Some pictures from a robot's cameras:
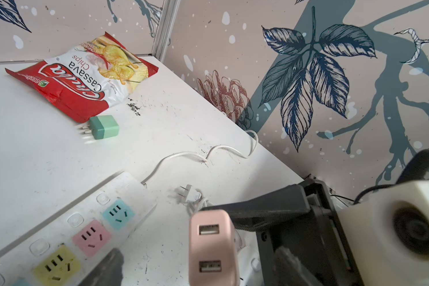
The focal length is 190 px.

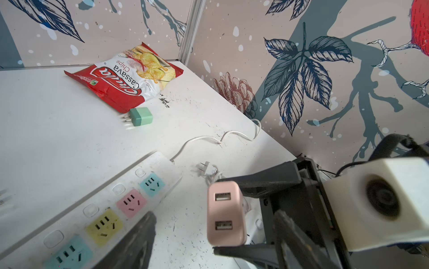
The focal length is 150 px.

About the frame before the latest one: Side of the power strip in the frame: left.
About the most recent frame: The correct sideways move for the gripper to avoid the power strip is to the right.
